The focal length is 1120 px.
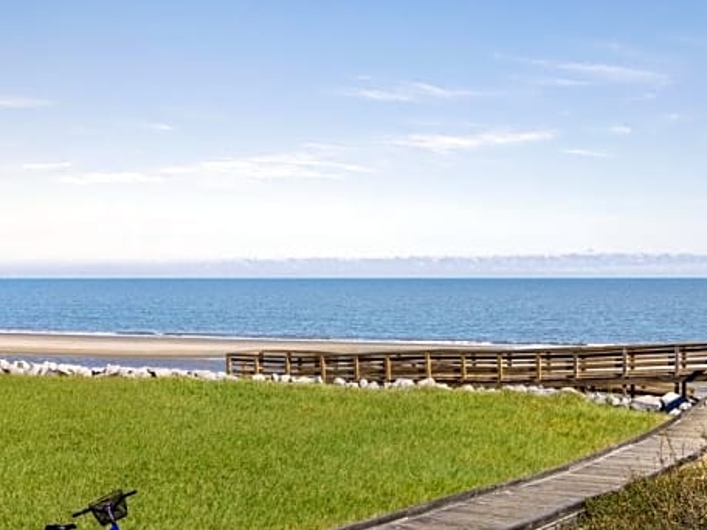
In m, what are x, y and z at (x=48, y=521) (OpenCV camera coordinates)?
(-4.33, 3.64, 15.42)

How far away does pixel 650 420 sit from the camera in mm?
27185

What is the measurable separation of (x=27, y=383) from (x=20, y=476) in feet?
41.9

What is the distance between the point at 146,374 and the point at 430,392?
1029cm

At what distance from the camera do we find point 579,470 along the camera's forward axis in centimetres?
1886

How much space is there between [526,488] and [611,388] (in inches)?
689

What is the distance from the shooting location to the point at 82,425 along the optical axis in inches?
941

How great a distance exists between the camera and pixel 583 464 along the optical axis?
19.3 m

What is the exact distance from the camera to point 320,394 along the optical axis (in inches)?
1172

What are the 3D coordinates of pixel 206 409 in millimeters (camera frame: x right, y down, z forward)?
(-3539, 3503, 26594)

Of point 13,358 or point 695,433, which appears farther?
point 13,358

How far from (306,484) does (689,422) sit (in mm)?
9657

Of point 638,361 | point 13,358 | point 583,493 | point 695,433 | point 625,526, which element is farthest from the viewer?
point 13,358

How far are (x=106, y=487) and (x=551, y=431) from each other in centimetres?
1072

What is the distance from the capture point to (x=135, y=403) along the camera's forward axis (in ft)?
89.5

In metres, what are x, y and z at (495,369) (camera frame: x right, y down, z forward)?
(4.41, 3.29, 35.07)

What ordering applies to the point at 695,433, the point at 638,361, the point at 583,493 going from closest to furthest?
the point at 583,493 < the point at 695,433 < the point at 638,361

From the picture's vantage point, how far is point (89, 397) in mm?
28250

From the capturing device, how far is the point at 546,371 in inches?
1356

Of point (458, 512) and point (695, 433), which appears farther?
point (695, 433)

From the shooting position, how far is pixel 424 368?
35303mm

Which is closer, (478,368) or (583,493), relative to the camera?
(583,493)

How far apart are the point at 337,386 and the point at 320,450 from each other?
35.6 ft
